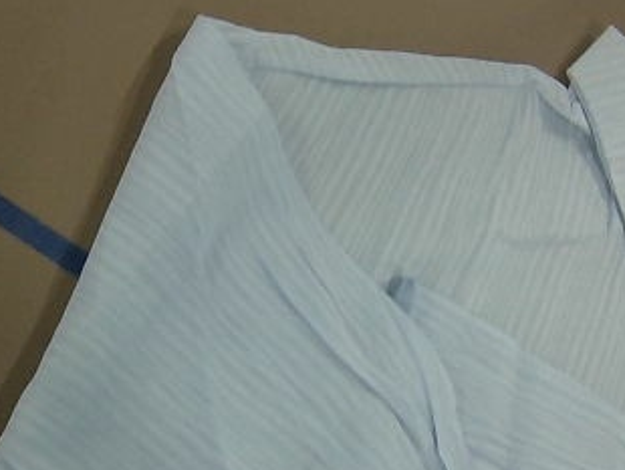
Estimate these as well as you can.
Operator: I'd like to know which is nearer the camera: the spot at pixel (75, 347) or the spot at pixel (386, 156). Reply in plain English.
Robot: Closer: the spot at pixel (75, 347)
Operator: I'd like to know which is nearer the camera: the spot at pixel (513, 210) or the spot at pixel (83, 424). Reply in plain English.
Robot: Closer: the spot at pixel (83, 424)
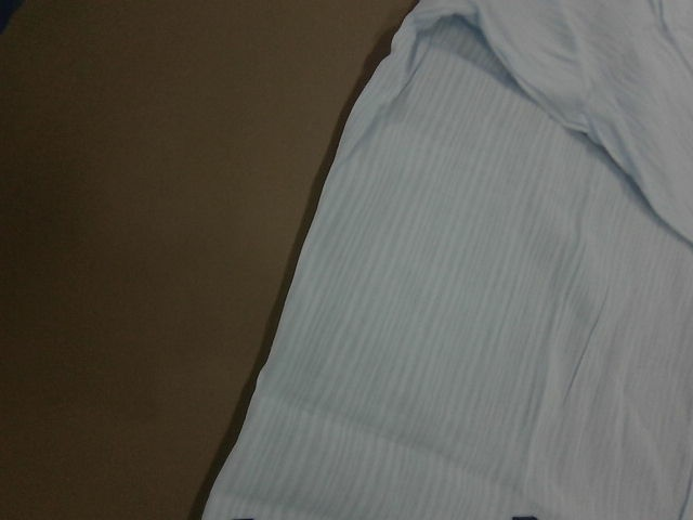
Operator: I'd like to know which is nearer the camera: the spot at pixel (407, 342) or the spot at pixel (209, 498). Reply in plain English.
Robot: Closer: the spot at pixel (209, 498)
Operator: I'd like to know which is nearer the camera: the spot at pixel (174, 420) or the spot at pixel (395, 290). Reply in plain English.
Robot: Closer: the spot at pixel (174, 420)
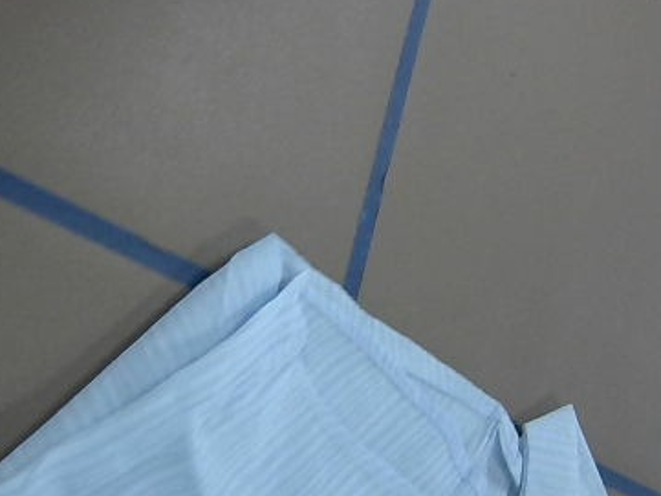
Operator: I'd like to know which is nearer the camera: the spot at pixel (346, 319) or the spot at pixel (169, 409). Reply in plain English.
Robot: Closer: the spot at pixel (169, 409)
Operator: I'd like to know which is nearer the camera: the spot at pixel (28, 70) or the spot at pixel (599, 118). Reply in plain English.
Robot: Closer: the spot at pixel (28, 70)
